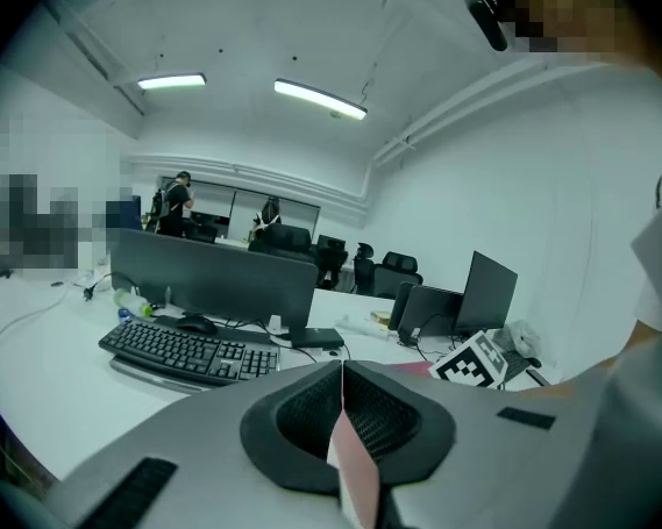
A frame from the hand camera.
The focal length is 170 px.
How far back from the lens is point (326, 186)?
2.94 metres.
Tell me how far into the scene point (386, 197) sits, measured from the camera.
3.13 metres.
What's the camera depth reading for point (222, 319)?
0.54 metres.
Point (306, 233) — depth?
1.27 metres.
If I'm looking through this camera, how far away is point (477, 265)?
0.62 metres.
